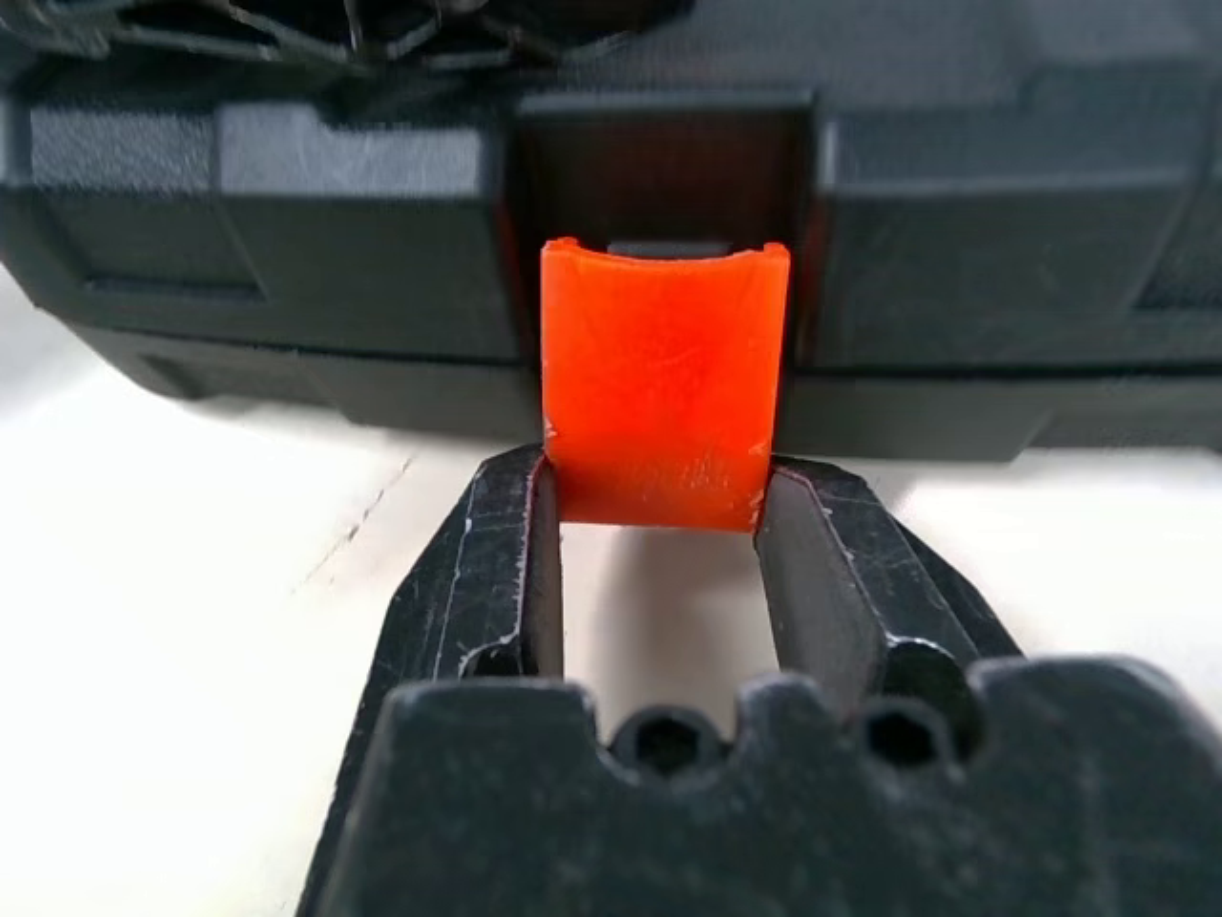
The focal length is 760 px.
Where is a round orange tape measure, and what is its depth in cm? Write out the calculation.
Pixel: (659, 348)
Endpoints: (543, 381), (776, 388)
Size in the image = sqrt((776 - 543)**2 + (388 - 381)**2) = 233 px
Actual size ~ 2.8 cm
Distance from the camera = focal length * actual size / size in the image = 760 * 2.8 / 233 = 9.1 cm
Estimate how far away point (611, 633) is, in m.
0.11
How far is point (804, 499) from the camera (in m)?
0.09
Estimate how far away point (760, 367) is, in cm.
8.9
